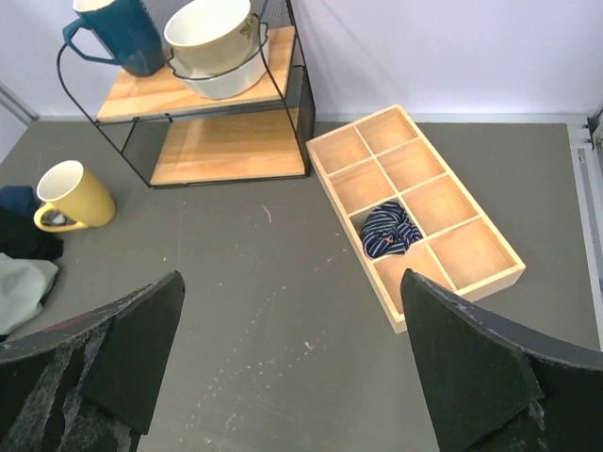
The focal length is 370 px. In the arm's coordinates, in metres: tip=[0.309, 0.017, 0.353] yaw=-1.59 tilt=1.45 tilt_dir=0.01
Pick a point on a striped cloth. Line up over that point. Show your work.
Striped cloth: at (390, 233)
Where the gripper would land: (356, 401)
Error right in the image: about 0.062 m
Error up in the image: about 0.184 m
Image right, in the arm's axes = (cos(yaw), sin(yaw)) = (cos(-1.59), sin(-1.59)) = (-0.019, -1.000)
Image up, in the arm's axes = (-sin(yaw), cos(yaw)) = (1.000, -0.019)
Move = error right * image right + error up * image up = 0.062 * (-0.019, -1.000) + 0.184 * (1.000, -0.019) = (0.183, -0.065) m
New position = tip + move = (0.309, 0.017) + (0.183, -0.065) = (0.492, -0.048) m
Distance to move = sqrt(0.183^2 + (-0.065)^2) = 0.194 m
Lined up before moving (within 0.02 m)? 0.194 >= 0.02, so no
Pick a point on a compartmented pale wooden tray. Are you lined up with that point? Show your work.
Compartmented pale wooden tray: at (375, 160)
Where the gripper would land: (356, 401)
Error right in the image: about 0.057 m
Error up in the image: about 0.313 m
Image right, in the arm's axes = (cos(yaw), sin(yaw)) = (cos(-1.59), sin(-1.59)) = (-0.019, -1.000)
Image up, in the arm's axes = (-sin(yaw), cos(yaw)) = (1.000, -0.019)
Move = error right * image right + error up * image up = 0.057 * (-0.019, -1.000) + 0.313 * (1.000, -0.019) = (0.312, -0.063) m
New position = tip + move = (0.309, 0.017) + (0.312, -0.063) = (0.621, -0.046) m
Distance to move = sqrt(0.312^2 + (-0.063)^2) = 0.318 m
Lined up (within 0.02 m)? 0.318 >= 0.02, so no
